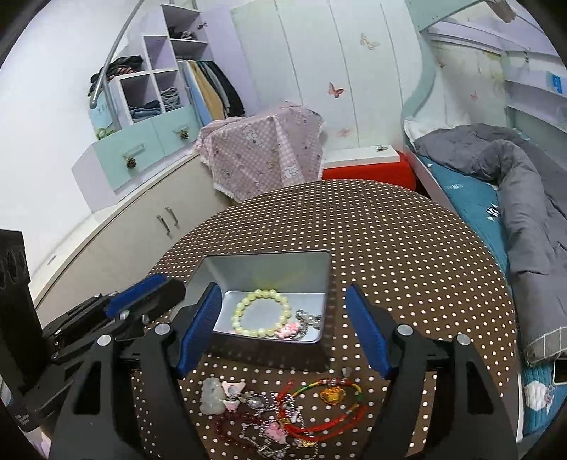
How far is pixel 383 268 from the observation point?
0.240 metres

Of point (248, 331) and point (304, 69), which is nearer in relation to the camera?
point (248, 331)

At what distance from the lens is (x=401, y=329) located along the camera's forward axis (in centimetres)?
6.9

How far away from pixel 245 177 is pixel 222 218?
30.54 inches

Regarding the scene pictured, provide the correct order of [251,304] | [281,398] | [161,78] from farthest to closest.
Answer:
[161,78]
[251,304]
[281,398]

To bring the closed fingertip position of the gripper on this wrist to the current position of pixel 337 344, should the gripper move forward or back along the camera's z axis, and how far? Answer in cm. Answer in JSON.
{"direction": "forward", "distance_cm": 5.4}

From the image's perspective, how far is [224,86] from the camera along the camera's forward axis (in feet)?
4.199

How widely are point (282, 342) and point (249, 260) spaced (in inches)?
4.29

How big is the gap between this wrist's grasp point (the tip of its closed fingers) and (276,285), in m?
0.118

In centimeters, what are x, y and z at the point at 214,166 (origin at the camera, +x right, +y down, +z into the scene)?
(-38.1, -36.2, 114.6)

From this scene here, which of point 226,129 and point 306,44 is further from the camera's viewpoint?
point 306,44

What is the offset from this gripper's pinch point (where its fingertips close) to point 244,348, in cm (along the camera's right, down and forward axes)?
(-3.2, 6.0, 2.9)

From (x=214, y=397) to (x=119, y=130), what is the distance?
1.041 m

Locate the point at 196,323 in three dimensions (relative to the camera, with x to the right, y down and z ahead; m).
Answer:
(-0.036, 0.039, 0.080)

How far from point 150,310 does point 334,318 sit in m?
0.162

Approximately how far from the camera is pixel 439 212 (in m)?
0.285

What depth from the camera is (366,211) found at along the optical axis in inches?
13.46

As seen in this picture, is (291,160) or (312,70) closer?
(291,160)

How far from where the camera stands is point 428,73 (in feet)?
3.353

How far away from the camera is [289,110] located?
1.156m

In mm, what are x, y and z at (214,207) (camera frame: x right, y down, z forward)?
(-393, -132, 1214)

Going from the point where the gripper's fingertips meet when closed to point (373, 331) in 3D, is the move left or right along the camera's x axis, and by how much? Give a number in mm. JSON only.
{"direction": "right", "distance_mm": 34}

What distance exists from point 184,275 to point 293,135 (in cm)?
101.3

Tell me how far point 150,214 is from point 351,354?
897mm

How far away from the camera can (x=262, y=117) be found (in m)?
0.987

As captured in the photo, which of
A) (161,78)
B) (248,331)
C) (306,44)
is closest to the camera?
(248,331)

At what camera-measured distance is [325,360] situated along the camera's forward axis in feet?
0.494
